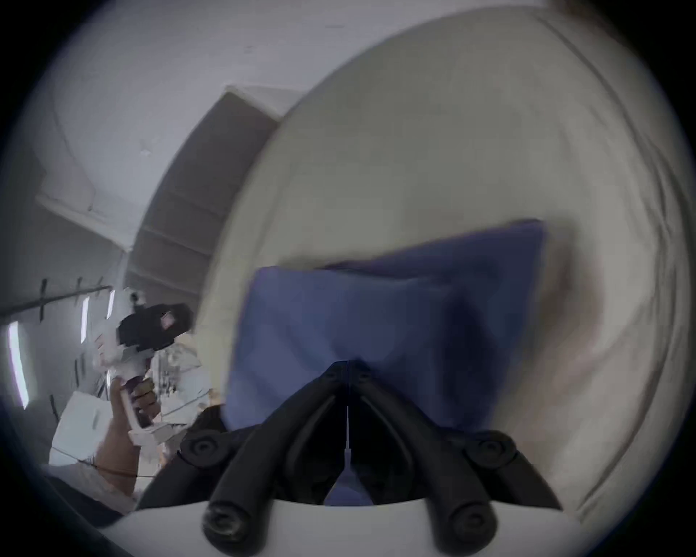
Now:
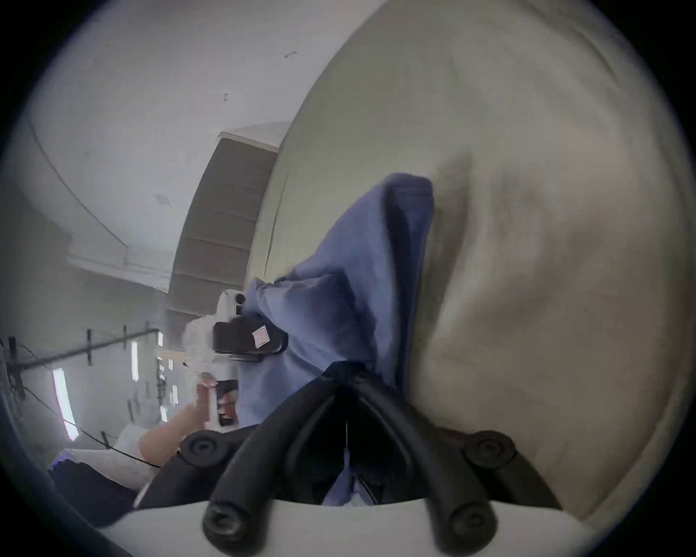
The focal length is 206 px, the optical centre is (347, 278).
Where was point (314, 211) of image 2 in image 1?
[356, 202]
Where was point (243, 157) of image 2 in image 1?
[242, 117]
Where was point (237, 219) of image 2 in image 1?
[218, 182]
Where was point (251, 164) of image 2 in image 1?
[248, 127]
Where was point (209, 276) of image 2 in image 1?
[176, 239]
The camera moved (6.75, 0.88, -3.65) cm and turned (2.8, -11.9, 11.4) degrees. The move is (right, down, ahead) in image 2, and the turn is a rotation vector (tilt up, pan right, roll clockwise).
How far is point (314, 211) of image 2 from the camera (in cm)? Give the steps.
Match in image 1: (356, 202)
Lens distortion: small
With the camera's turn undone = (356, 202) rotated by (-2.8, 11.9, -11.4) degrees = (385, 207)
Parallax in x = 385 - 314 = 71 px
Pixels from centre = 385 - 347 = 38 px
Depth = (focal length × move right - pixels from centre × move ahead) / parallax = (206 × 6.75 - 38 × (-3.65)) / 71 = (1390.5 - (-138.7)) / 71 = 1529.2 / 71 = 21.5 cm
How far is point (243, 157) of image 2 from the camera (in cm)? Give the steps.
Match in image 1: (242, 117)
Lens distortion: too large to triangulate
Depth by eye ≈ 90.0 cm
